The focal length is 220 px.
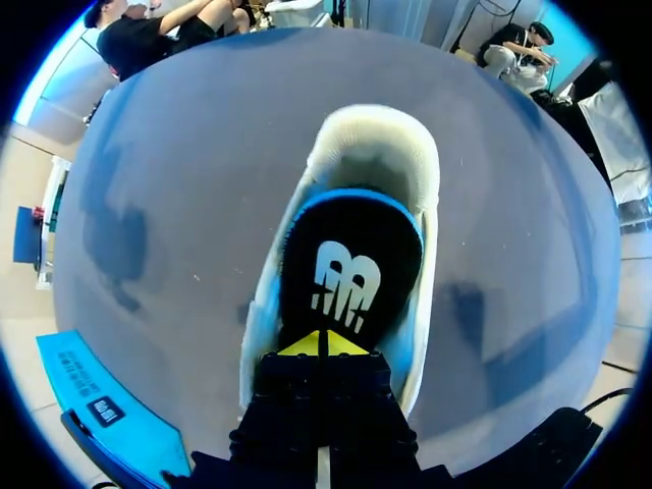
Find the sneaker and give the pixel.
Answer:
[372,143]

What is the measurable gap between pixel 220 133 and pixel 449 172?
0.24 meters

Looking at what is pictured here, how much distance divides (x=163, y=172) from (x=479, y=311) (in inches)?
14.68

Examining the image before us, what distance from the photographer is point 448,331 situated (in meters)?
0.16

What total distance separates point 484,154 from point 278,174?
8.64 inches

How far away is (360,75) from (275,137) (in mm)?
127

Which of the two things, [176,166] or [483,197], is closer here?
[483,197]

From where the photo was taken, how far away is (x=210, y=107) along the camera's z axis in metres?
0.20

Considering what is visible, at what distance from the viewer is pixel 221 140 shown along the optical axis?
0.19 metres

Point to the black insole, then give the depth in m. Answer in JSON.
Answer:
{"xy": [346, 276], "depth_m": 0.091}

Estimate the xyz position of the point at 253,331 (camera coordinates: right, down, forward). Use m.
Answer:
(-0.032, 0.037, 0.089)

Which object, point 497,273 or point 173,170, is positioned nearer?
point 497,273

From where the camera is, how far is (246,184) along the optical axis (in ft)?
0.60

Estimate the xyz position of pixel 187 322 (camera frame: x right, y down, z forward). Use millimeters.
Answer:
(-137, 74, 177)

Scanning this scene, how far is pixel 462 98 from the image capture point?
177 millimetres

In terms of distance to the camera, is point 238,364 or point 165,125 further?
point 165,125

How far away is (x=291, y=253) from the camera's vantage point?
0.09 m

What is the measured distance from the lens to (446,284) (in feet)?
0.54

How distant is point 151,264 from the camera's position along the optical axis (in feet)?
0.61
